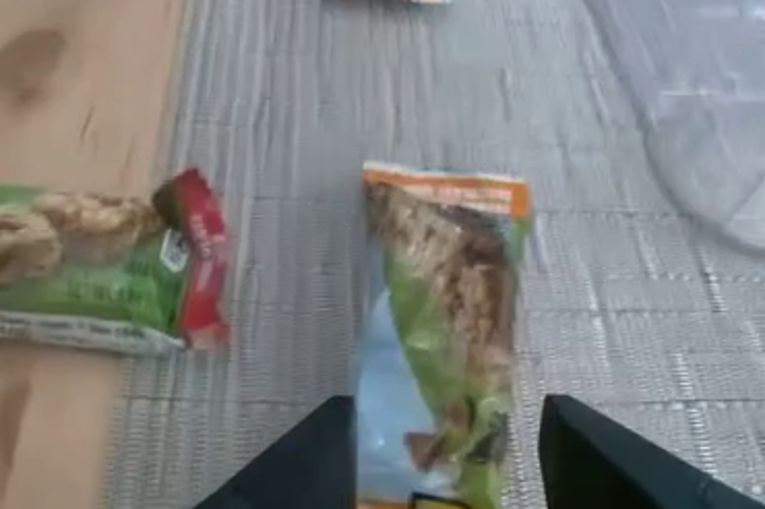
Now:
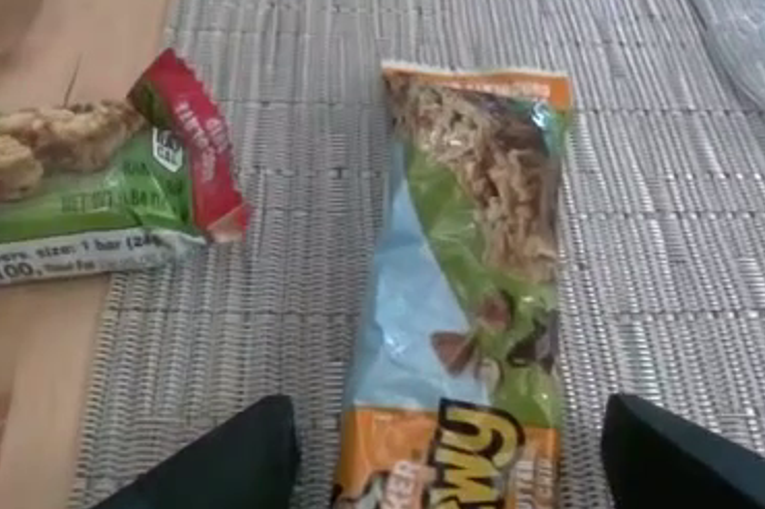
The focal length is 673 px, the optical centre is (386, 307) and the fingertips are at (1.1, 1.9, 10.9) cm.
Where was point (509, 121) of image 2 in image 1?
[476, 236]
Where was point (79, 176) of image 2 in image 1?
[90, 266]
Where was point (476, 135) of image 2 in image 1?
[447, 250]
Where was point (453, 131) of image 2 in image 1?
[427, 245]
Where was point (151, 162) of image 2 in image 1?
[156, 263]
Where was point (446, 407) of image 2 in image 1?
[416, 500]
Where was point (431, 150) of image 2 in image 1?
[407, 262]
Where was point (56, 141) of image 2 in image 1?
[81, 228]
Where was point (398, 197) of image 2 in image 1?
[377, 304]
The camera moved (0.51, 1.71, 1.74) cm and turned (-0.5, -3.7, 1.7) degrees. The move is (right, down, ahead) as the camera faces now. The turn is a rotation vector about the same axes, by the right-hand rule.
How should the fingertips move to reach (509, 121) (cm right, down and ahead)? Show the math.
Same point in image 1: (476, 236)
Lens distortion: small
With the camera's turn undone = (476, 236) rotated by (0.5, 3.7, -1.7) degrees = (519, 226)
Disparity in y = 226 - 121 = 105 px
Pixels from centre = 226 - 307 = -81 px
Depth = (focal length · move down - pixels from centre · move ahead) / disparity = (673 · 1.71 - (-81) · 1.74) / 105 = (1150.83 - (-140.94)) / 105 = 1291.77 / 105 = 12.3 cm
Right of the camera = (x - centre x) · depth / focal length = (509 - 386) · 12.3 / 673 = 2.2 cm
Down from the camera = (y - centre y) · depth / focal length = (121 - 307) · 12.3 / 673 = -3.4 cm
Offset = (right, down, depth) - fingertips = (2.2, -3.4, 12.3) - (1.1, 1.9, 10.9) = (1.1, -5.3, 1.4) cm
Between the fingers? no
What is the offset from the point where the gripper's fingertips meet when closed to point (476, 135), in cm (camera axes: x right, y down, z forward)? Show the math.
Same point in image 1: (447, 250)
Lens distortion: small
With the camera's turn undone = (447, 250) rotated by (0.5, 3.7, -1.7) degrees = (489, 241)
Disparity in y = 241 - 135 = 106 px
Pixels from centre = 241 - 307 = -66 px
Depth = (focal length · move down - pixels from centre · move ahead) / disparity = (673 · 1.71 - (-66) · 1.74) / 106 = (1150.83 - (-114.84)) / 106 = 1265.67 / 106 = 11.9 cm
Right of the camera = (x - centre x) · depth / focal length = (476 - 386) · 11.9 / 673 = 1.6 cm
Down from the camera = (y - centre y) · depth / focal length = (135 - 307) · 11.9 / 673 = -3.0 cm
Offset = (right, down, depth) - fingertips = (1.6, -3.0, 11.9) - (1.1, 1.9, 10.9) = (0.5, -4.9, 1.0) cm
Between the fingers? no
